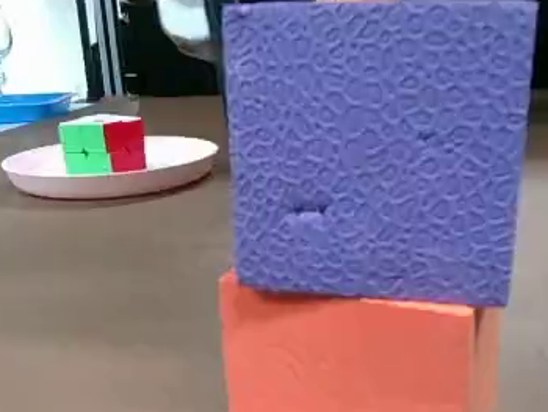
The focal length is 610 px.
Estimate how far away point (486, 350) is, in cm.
14.9
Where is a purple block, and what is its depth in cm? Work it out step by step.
Location: (379, 112)
Opposite edges: (380, 2), (380, 296)
Size in the image = 296 - 2 = 294 px
True size ~ 6.0 cm
Distance = focal length * true size / size in the image = 610 * 6.0 / 294 = 12.4 cm
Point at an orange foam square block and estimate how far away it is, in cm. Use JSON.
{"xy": [357, 397], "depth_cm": 14.2}
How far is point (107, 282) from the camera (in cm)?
31.2
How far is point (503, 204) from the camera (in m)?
0.12
